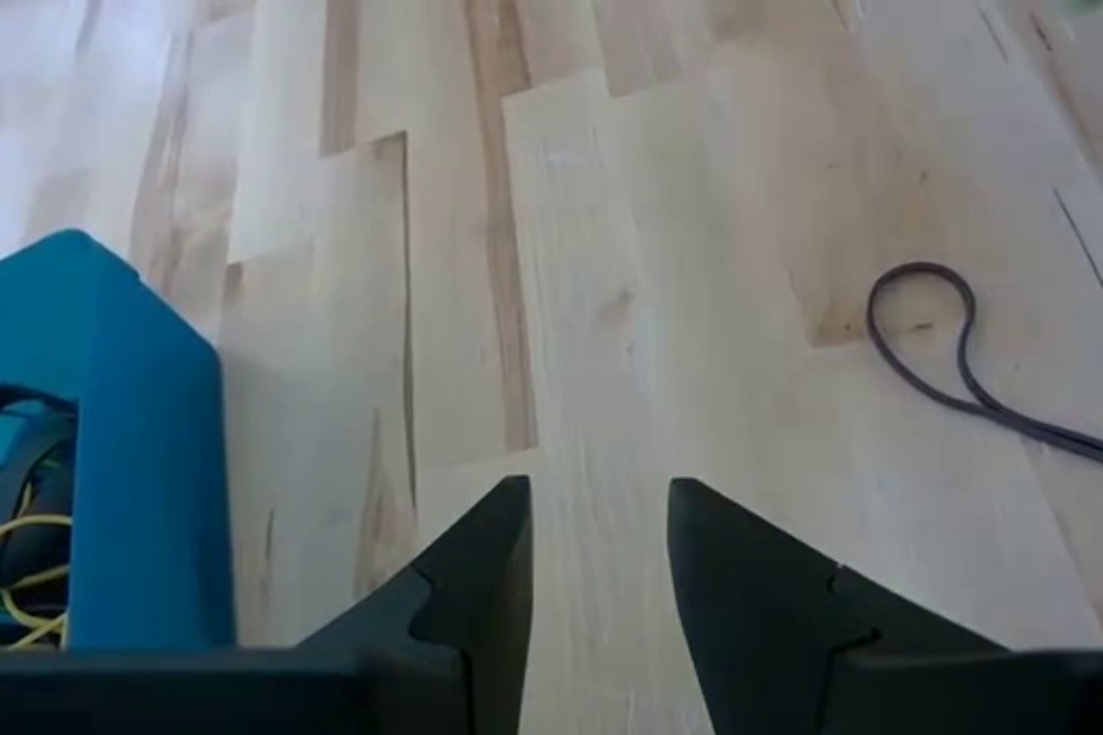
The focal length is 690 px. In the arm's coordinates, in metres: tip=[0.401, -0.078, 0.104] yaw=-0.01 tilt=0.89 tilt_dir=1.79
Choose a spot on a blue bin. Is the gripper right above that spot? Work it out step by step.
Blue bin: pixel (51, 325)
Where the gripper would land: (669, 618)
Gap right in the picture ≈ -0.210 m
Gap up in the picture ≈ 0.105 m
Picture right, in the arm's axes = (cos(yaw), sin(yaw)) = (cos(-0.01), sin(-0.01)) = (1.000, -0.010)
Picture up, in the arm's axes = (-sin(yaw), cos(yaw)) = (0.010, 1.000)
Move = gap right × picture right + gap up × picture up = -0.210 × (1.000, -0.010) + 0.105 × (0.010, 1.000) = (-0.209, 0.107) m
Goal = tip + move = (0.401, -0.078) + (-0.209, 0.107) = (0.192, 0.029) m
Length of the move = √((-0.209)² + 0.107²) = 0.235 m
Lined up (within 0.02 m)? 0.235 ≥ 0.02, so no
